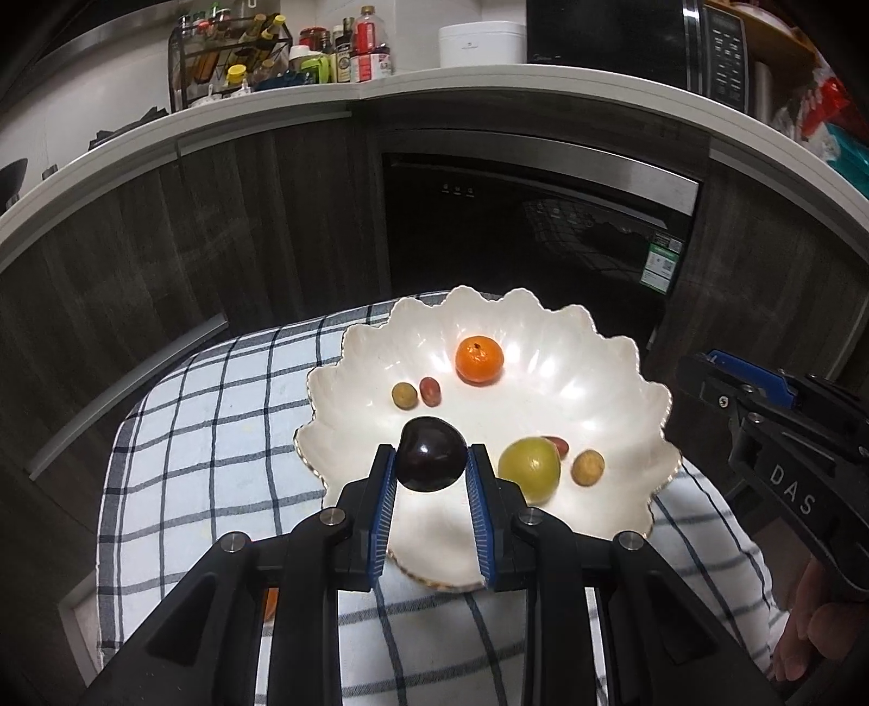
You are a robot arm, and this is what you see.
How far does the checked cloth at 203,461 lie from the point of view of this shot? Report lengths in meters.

Depth: 0.257 meters.

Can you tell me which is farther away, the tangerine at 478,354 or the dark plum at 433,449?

Farther: the tangerine

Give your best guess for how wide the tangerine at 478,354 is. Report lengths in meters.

0.046 meters wide.

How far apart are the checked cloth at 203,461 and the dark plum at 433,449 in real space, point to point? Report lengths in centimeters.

About 26.7 centimeters apart.

